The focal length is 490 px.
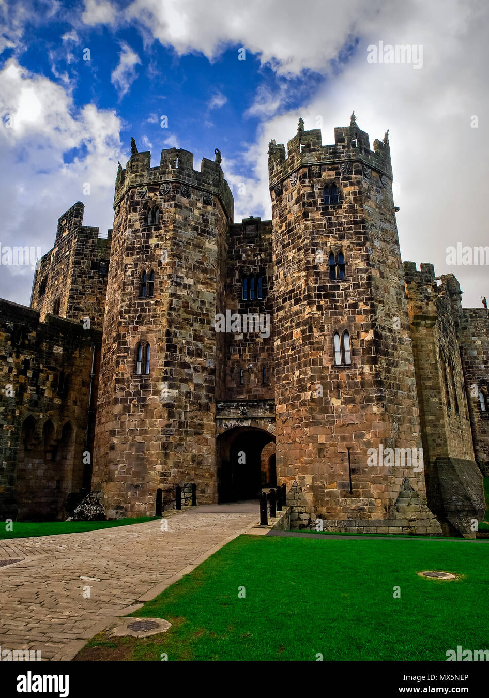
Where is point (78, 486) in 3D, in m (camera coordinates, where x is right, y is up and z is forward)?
(-7.96, -6.57, 23.28)

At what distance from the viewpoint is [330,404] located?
1836cm

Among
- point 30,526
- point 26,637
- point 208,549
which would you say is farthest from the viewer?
point 30,526

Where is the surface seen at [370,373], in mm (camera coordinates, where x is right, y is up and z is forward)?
(4758, -922, 18335)

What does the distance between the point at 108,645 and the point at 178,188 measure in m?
20.9

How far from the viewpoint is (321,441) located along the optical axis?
59.5 feet

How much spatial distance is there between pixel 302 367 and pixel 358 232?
6085mm

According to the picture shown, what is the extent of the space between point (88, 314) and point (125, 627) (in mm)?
24061

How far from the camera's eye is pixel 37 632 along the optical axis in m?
5.31

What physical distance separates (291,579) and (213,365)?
48.8 ft

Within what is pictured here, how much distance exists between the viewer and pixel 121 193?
79.7ft

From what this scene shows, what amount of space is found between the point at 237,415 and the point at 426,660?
16.7 metres

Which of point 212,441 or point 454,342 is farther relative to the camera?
point 454,342

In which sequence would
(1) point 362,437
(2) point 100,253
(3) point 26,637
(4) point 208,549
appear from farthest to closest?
(2) point 100,253, (1) point 362,437, (4) point 208,549, (3) point 26,637

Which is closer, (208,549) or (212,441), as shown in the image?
(208,549)

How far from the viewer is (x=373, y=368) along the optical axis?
18366mm

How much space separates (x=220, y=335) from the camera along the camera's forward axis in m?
24.5

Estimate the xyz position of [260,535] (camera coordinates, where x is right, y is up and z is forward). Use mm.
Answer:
(384, -4542, 11871)

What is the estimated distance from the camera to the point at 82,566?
858cm

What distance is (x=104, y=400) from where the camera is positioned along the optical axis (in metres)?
21.5

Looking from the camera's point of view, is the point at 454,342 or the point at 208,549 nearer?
the point at 208,549

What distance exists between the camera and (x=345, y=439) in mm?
17898
